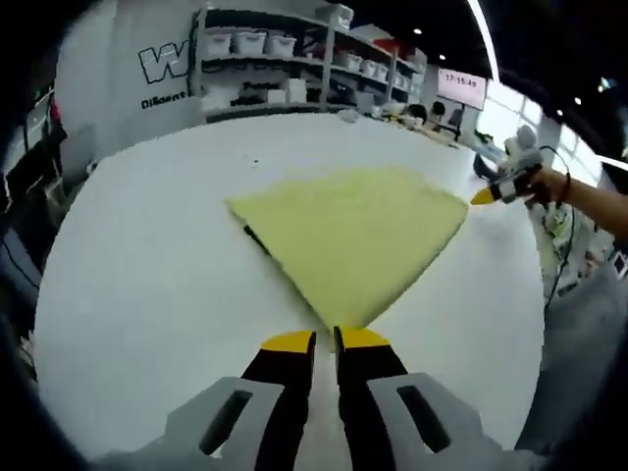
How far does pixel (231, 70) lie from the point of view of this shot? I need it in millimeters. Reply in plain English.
The range from the camera to pixel (231, 70) is 1736 millimeters.

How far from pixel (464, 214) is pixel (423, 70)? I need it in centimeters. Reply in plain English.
The direct distance between pixel (423, 70) and pixel (464, 214) works out to 539.9 centimeters.

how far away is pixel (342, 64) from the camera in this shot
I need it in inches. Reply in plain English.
Pixel (342, 64) has a depth from the camera of 86.5 inches.

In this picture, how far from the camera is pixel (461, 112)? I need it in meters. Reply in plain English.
The camera is separated from pixel (461, 112) by 1.567 meters.

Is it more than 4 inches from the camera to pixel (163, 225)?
Yes

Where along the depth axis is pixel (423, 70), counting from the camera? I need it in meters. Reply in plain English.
Pixel (423, 70) has a depth from the camera of 3.318 meters.

